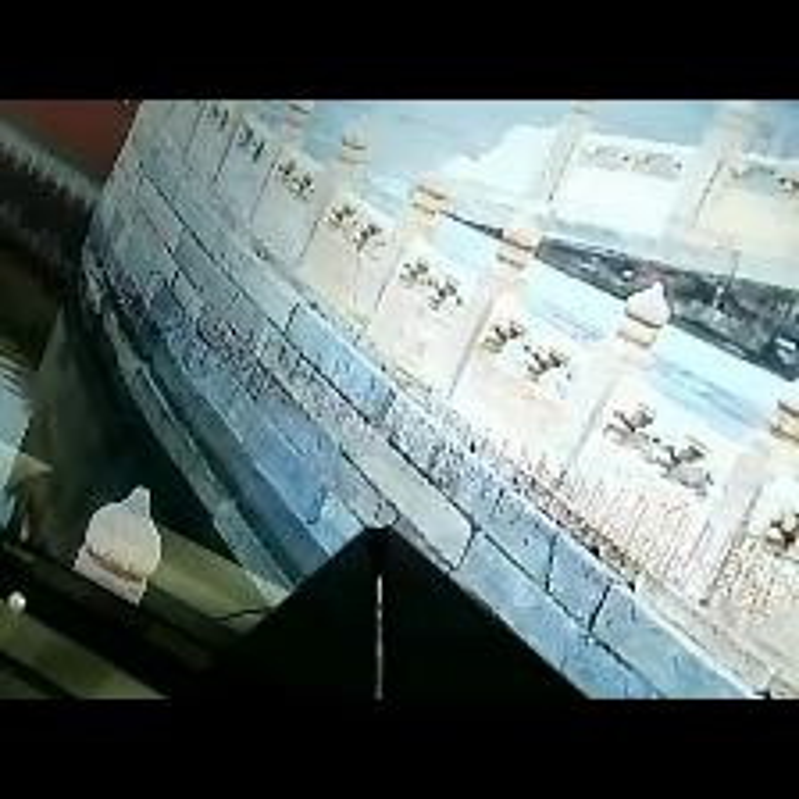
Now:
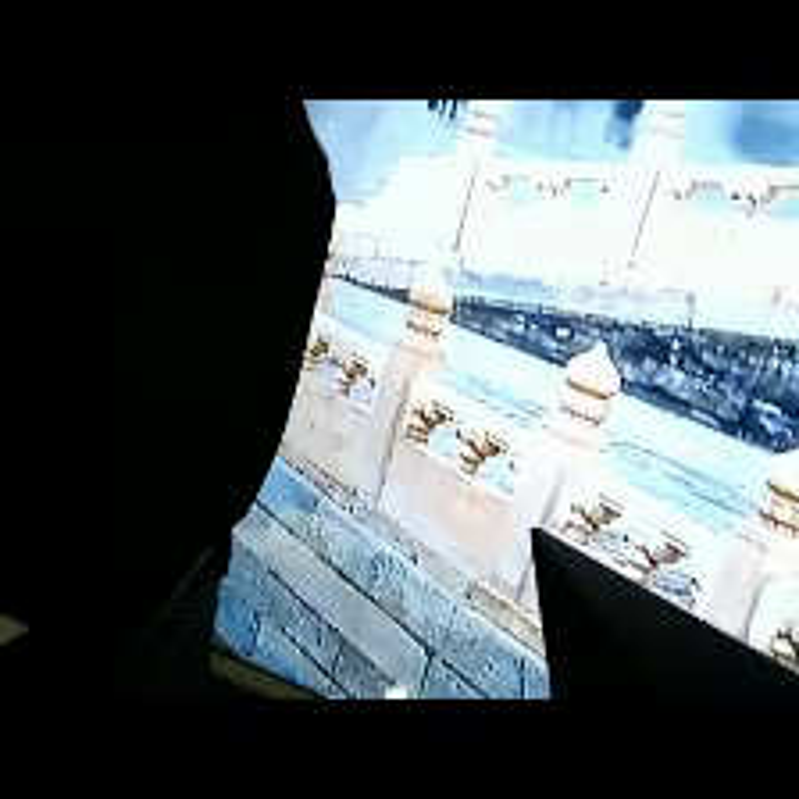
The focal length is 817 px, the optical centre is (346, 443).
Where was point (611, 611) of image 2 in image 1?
on the gripper
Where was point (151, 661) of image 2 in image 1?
on the gripper
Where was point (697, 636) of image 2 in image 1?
on the gripper
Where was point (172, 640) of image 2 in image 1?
on the gripper
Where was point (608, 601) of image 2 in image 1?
on the gripper
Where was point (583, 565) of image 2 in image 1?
on the gripper
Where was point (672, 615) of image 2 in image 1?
on the gripper
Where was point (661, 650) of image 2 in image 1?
on the gripper
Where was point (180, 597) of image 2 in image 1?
on the gripper
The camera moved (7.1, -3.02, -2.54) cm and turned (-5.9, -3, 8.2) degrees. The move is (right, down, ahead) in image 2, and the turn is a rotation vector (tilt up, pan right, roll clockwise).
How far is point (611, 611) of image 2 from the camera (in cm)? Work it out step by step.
Match in image 1: it moves with the camera, so can't triangulate
Depth ≈ 12.8 cm
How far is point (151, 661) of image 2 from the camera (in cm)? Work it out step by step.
Match in image 1: it moves with the camera, so can't triangulate
Depth ≈ 12.6 cm
